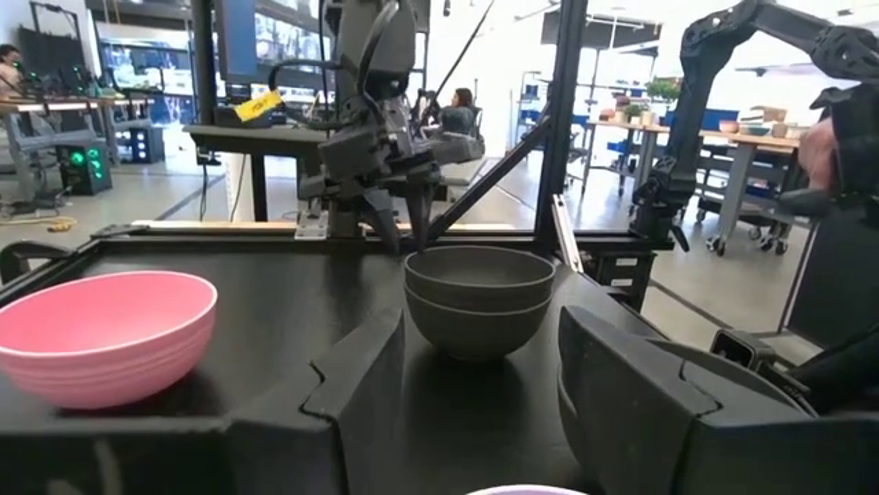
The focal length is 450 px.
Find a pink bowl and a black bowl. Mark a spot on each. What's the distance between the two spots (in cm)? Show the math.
Pink bowl: at (105, 336), depth ≈ 40.1 cm
Black bowl: at (474, 336), depth ≈ 40.4 cm
Difference in the image plane ≈ 33.6 cm
Depth difference = 40.4 - 40.1 = 0.3 cm
Total distance = sqrt(difference in the image plane^2 + depth difference^2) = sqrt(33.6^2 + 0.3^2) = 33.6 cm
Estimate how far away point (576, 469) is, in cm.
32.4
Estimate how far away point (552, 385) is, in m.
0.422
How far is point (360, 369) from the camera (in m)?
0.072
